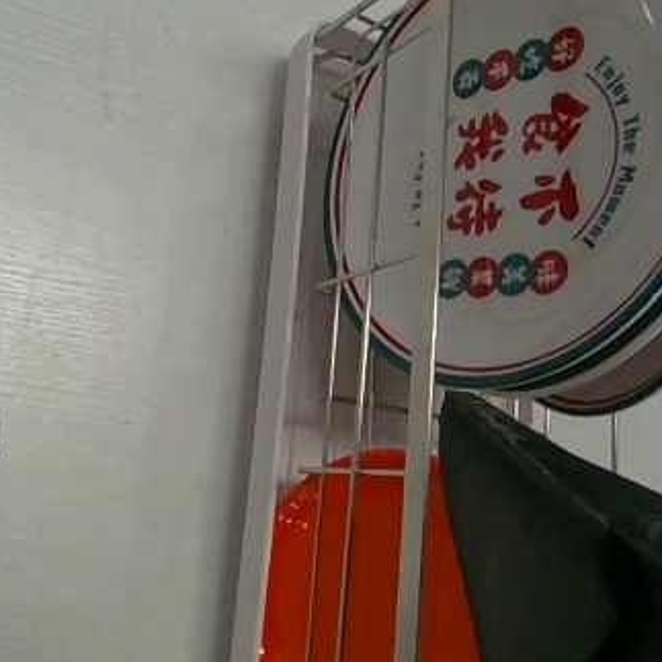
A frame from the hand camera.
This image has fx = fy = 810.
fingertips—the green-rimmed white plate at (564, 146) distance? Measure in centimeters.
around 24.1 centimetres
